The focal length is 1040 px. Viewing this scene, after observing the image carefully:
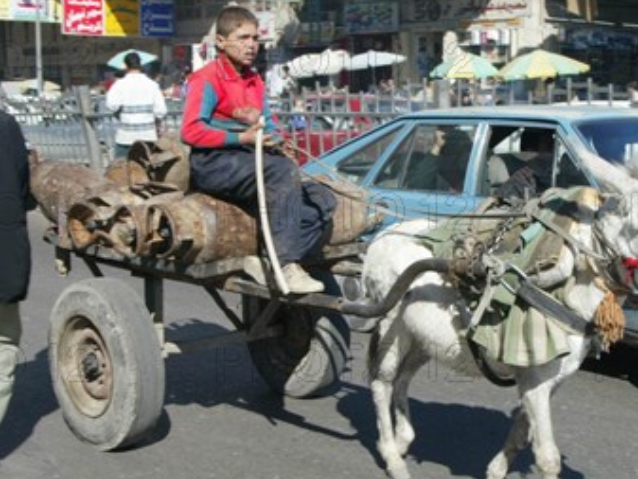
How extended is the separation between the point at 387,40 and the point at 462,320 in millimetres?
28583

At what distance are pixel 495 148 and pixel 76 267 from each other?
6.13 meters

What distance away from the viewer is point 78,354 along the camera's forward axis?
5823mm

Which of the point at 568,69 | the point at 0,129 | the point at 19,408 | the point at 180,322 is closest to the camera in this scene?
the point at 0,129

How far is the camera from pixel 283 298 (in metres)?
5.10

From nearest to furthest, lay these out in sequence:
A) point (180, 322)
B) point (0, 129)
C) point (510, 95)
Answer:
1. point (0, 129)
2. point (180, 322)
3. point (510, 95)

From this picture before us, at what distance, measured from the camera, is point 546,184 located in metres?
6.60

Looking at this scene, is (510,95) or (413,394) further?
(510,95)

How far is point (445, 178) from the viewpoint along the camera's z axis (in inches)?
281

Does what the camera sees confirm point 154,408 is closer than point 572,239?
No

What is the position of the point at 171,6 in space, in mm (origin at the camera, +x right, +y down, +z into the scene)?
(-5648, -8955, 41014)

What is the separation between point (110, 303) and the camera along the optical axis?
545 centimetres

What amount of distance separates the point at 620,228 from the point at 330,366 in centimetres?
266

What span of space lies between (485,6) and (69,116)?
629 inches

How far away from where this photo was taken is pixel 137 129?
13.6 meters

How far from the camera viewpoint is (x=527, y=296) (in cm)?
403

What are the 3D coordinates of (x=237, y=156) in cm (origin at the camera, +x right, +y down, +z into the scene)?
(-40, -41, 522)

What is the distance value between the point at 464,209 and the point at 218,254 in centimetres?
218

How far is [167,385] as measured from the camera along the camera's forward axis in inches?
271

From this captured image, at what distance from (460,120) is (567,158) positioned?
0.91 m

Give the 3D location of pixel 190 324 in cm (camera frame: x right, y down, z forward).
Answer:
(-102, 68, 838)

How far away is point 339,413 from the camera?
245 inches

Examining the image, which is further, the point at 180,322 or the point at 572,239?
the point at 180,322
